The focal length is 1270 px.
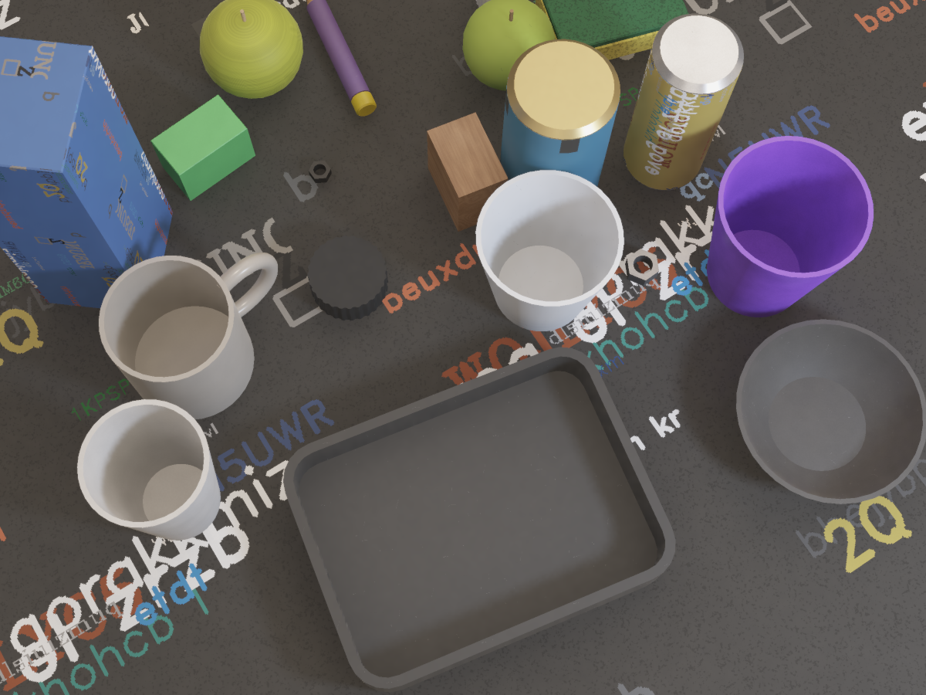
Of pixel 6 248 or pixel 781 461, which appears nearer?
pixel 6 248

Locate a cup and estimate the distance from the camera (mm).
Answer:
(150,470), 768 mm

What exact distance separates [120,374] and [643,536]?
1.119ft

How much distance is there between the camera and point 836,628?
0.755 m

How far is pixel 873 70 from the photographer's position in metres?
0.877

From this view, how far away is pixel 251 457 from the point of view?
2.572 ft

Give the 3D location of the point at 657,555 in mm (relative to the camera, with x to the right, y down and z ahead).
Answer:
(117, 125, 762)

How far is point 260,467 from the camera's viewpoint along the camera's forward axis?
0.782 metres

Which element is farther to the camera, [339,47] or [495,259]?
[339,47]

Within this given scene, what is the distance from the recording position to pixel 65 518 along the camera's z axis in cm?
77.0

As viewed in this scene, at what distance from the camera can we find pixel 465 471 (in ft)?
2.558

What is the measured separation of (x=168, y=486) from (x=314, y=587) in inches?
4.30

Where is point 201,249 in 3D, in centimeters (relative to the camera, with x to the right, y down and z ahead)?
(-17.1, -6.4, 82.8)

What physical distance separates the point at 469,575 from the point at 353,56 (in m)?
0.360

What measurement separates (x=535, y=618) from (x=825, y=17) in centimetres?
47.2

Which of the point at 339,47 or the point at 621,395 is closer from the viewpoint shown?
the point at 621,395

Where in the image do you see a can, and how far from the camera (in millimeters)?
(681, 100), 732 millimeters

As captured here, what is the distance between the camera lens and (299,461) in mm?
751

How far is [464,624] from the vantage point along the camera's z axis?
75.0 cm
